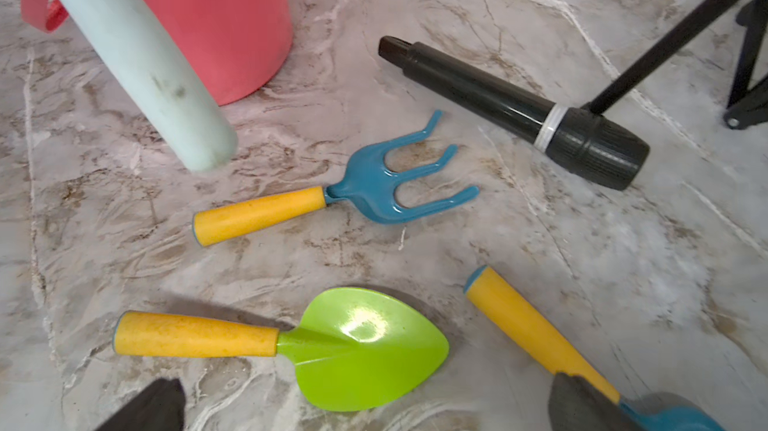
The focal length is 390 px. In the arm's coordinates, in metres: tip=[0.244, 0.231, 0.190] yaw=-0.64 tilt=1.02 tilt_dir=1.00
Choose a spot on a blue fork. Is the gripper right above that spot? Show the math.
Blue fork: pixel (369, 182)
Going straight down, the gripper lands at: (403, 420)
Gap right in the image ≈ -0.022 m
Gap up in the image ≈ 0.155 m
Image right, in the arm's axes = (cos(yaw), sin(yaw)) = (cos(-0.64), sin(-0.64)) = (0.802, -0.597)
Image up, in the arm's axes = (-sin(yaw), cos(yaw)) = (0.597, 0.802)
Move = gap right × image right + gap up × image up = -0.022 × (0.802, -0.597) + 0.155 × (0.597, 0.802) = (0.075, 0.137) m
New position = tip + move = (0.244, 0.231) + (0.075, 0.137) = (0.319, 0.368) m
Length of the move = √(0.075² + 0.137²) = 0.156 m
Lined up (within 0.02 m)? 0.156 ≥ 0.02, so no
